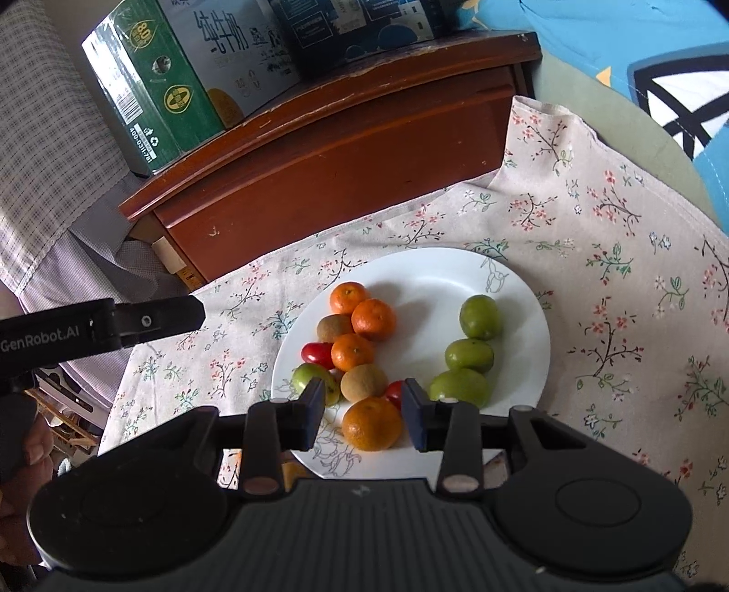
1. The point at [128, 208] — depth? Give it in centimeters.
Close to 32.9 cm.
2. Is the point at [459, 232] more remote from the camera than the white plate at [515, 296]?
yes
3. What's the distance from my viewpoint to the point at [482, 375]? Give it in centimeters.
I'd estimate 20.5 cm.
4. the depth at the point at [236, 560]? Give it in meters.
The point at [236, 560] sits about 0.037 m away.
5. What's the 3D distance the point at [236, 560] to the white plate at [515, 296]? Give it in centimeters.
approx 23.4 cm
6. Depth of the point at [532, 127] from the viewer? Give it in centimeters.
Estimated at 24.3 cm.
